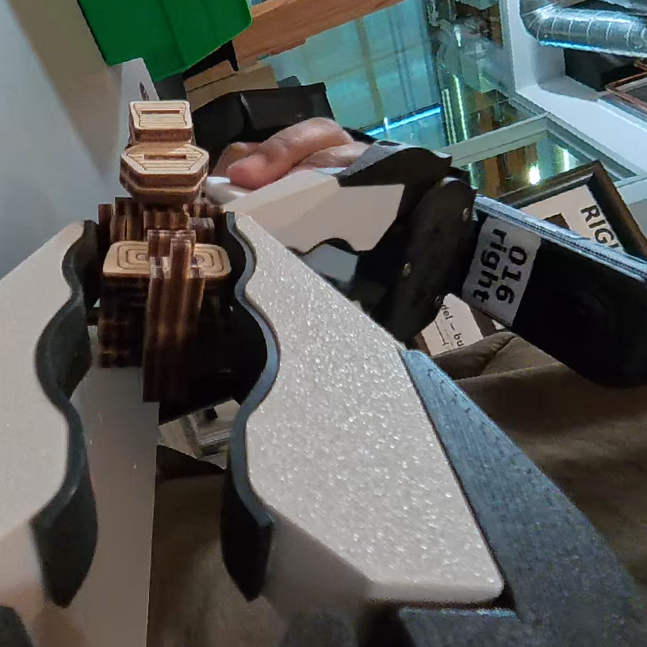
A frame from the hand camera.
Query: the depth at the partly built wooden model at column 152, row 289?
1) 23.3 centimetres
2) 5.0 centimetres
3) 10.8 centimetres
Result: 3
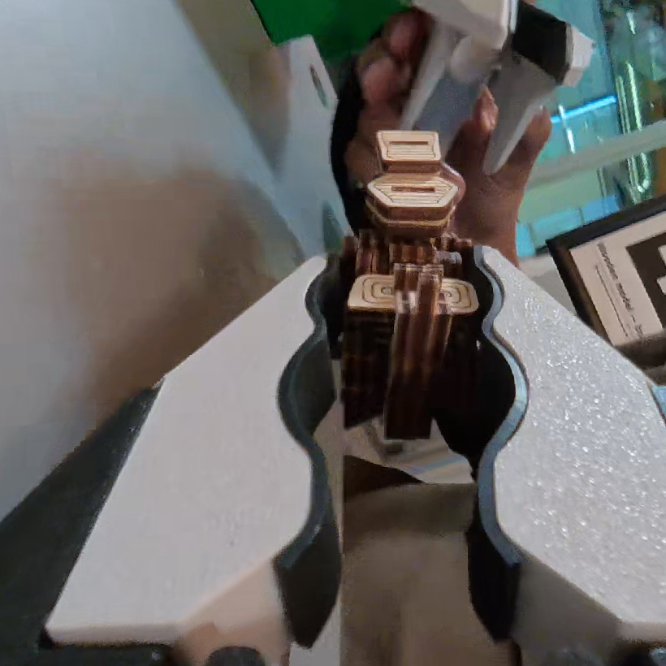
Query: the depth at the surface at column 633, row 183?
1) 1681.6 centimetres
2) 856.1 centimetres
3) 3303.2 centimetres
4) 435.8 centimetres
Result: 4
